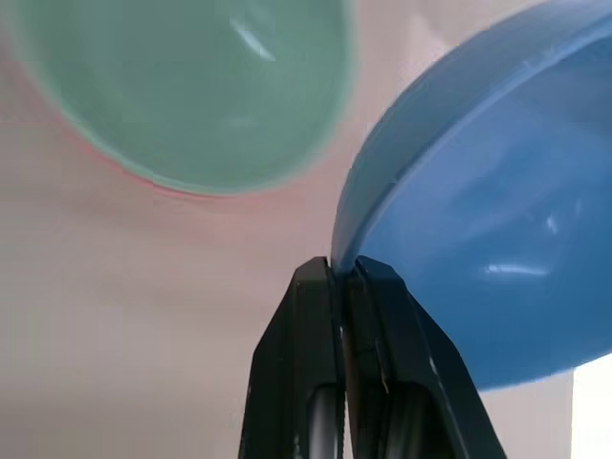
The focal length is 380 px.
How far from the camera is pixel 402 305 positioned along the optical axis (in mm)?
70

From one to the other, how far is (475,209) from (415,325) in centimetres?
8.3

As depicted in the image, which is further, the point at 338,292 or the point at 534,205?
the point at 534,205

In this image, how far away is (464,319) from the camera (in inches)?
5.81

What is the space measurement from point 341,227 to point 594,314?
0.122 metres

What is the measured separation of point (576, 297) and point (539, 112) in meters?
0.078

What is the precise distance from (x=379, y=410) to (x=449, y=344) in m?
0.017

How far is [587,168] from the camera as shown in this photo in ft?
0.408

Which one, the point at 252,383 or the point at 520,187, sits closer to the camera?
the point at 252,383

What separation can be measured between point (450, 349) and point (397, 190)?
29 mm

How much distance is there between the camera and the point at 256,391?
6.1 centimetres

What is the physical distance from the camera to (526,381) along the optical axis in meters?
0.145

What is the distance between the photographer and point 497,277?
5.78 inches

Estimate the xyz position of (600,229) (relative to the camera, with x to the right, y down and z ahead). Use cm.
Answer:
(10.8, 0.0, 13.4)

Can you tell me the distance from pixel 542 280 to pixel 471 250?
3.3 centimetres

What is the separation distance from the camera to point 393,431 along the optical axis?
62 mm

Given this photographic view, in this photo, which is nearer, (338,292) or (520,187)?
(338,292)

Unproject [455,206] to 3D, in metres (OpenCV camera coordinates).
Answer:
(0.054, -0.008, 0.131)

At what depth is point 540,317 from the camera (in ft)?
0.482

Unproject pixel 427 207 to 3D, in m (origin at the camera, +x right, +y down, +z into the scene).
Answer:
(0.043, -0.007, 0.128)

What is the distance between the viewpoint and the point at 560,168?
12.6 cm
